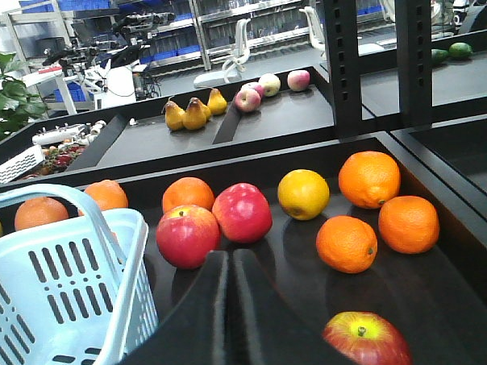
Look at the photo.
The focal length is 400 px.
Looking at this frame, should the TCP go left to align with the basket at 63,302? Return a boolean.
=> True
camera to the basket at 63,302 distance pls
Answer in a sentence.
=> Along the camera's viewing axis, the basket at 63,302 is 49.9 centimetres out.
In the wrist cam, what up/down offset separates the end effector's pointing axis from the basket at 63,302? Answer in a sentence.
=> Viewed through the wrist-mounted camera, the basket at 63,302 is displaced vertically from the gripper's boresight by 24.9 centimetres down.
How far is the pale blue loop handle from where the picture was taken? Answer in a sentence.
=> The pale blue loop handle appears at a camera distance of 31.7 centimetres.
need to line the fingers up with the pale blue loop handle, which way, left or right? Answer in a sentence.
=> To grasp the pale blue loop handle, the jaws have to slide left.
